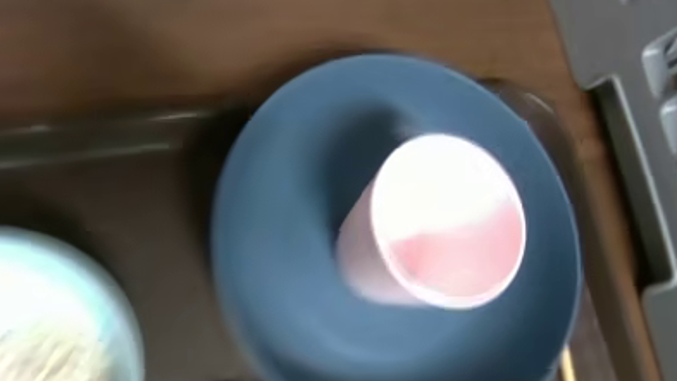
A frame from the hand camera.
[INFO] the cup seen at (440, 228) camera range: 24.2 centimeters
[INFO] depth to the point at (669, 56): 34.7 centimeters
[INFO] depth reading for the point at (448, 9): 39.3 centimeters
